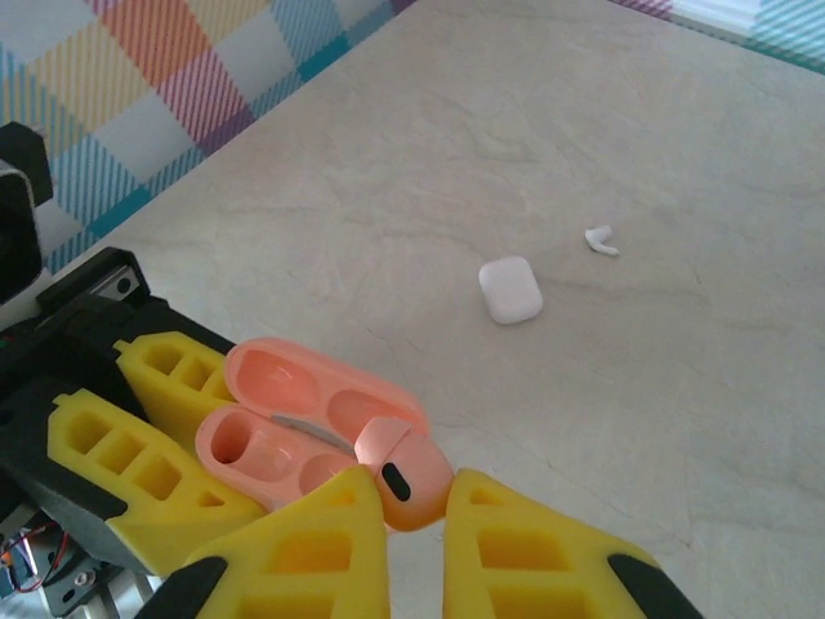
Which is narrower when measured in real life, the salmon-pink earbud located at x=410, y=475 or the white case located at x=511, y=289? Format: JSON
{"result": "salmon-pink earbud"}
With the wrist camera held in place, toward which side should the salmon-pink charging case located at x=276, y=432 be moved to centre it horizontally in the image? Format: JSON
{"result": "right"}
Compared with the salmon-pink earbud located at x=410, y=475, which side is the white earbud located at x=600, y=240 on in the image, left or right? Format: JSON
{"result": "right"}
Relative to the white case located at x=511, y=289, is the salmon-pink charging case located at x=276, y=432 up or down in the image? Format: JSON
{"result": "down"}
The salmon-pink earbud located at x=410, y=475 is the goal; which way does the white case located at x=511, y=289 move relative to the camera: farther or closer? Format: JSON
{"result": "closer"}
